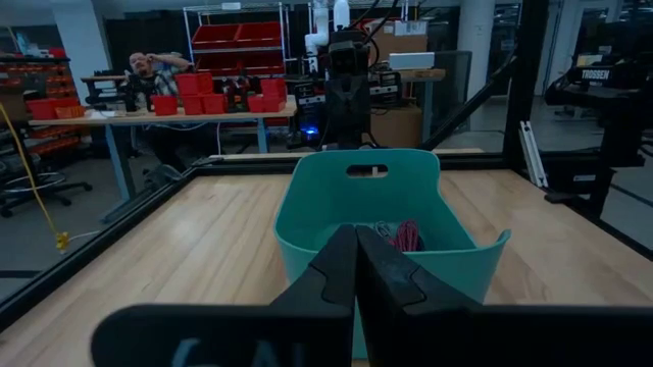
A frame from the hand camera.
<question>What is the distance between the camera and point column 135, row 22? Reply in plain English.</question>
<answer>The z-distance from the camera to point column 135, row 22 is 15.0 ft.</answer>
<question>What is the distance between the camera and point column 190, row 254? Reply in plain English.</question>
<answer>The z-distance from the camera to point column 190, row 254 is 1.5 ft.</answer>
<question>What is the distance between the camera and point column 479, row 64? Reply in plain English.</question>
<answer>The z-distance from the camera to point column 479, row 64 is 14.8 ft.</answer>
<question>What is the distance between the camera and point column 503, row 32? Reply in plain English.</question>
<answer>The z-distance from the camera to point column 503, row 32 is 14.8 ft.</answer>
